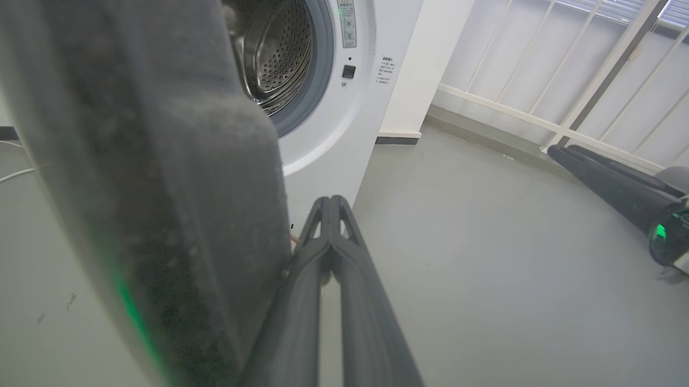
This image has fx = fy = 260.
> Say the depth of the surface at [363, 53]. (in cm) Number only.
46.8
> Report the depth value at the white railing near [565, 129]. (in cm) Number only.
160.2
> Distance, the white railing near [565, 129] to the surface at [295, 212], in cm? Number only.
183.8
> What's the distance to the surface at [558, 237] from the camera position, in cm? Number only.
106.5
